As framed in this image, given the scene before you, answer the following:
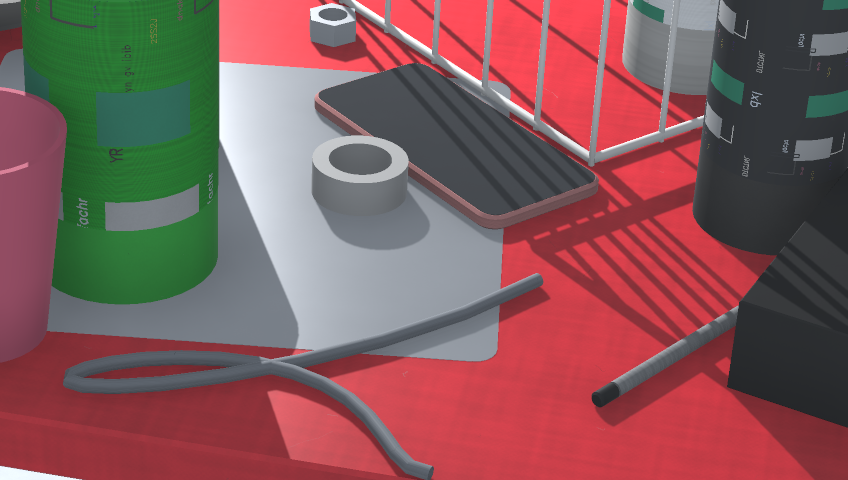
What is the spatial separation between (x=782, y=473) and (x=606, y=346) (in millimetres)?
114

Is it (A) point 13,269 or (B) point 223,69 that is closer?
(A) point 13,269

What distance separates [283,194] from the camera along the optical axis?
45.05 inches

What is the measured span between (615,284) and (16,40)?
39.5 cm

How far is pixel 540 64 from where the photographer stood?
47.02 inches

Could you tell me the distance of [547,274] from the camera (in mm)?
1092

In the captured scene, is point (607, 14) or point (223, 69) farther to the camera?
point (223, 69)

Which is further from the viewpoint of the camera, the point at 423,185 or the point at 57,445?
the point at 423,185

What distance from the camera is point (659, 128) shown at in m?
1.207

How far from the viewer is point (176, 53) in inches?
39.17

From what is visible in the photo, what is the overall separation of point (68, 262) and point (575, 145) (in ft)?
0.950

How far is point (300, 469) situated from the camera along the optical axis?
3.141ft

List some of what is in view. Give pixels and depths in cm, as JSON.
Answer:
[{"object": "nut", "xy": [332, 25], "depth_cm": 128.0}]

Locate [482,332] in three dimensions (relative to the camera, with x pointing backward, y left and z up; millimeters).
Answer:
(-1046, -27, -43)

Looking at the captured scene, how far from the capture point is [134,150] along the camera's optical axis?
1.010 meters

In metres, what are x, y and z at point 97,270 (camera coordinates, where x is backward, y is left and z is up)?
(-1.043, 0.150, -0.014)

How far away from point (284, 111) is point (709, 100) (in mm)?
241

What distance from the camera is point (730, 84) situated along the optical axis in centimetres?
108.6
